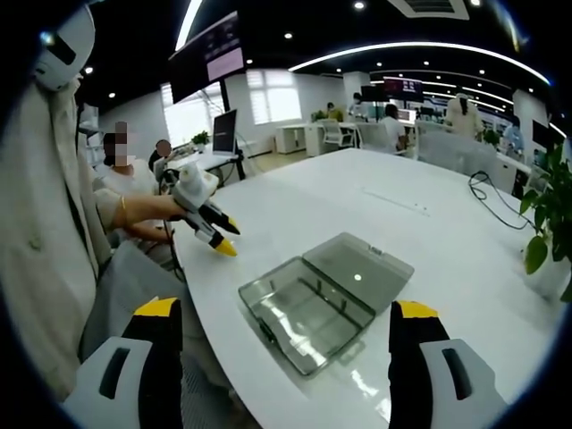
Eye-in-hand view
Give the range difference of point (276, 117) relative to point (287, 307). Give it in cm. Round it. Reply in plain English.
Point (276, 117) sits deeper in the scene than point (287, 307), by 459 centimeters.

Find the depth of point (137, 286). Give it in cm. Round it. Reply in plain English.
From the lens, point (137, 286) is about 23 centimeters away.

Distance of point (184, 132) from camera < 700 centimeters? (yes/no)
Yes

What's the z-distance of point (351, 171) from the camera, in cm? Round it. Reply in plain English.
Along the camera's viewing axis, point (351, 171) is 79 centimeters out.

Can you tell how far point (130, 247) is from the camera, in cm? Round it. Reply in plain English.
The depth of point (130, 247) is 25 centimeters.

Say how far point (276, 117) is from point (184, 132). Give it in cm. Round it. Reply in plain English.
Taking depth into account, point (276, 117) and point (184, 132) are 258 centimeters apart.

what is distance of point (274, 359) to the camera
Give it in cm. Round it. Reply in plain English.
In camera coordinates, point (274, 359) has a depth of 20 centimeters.

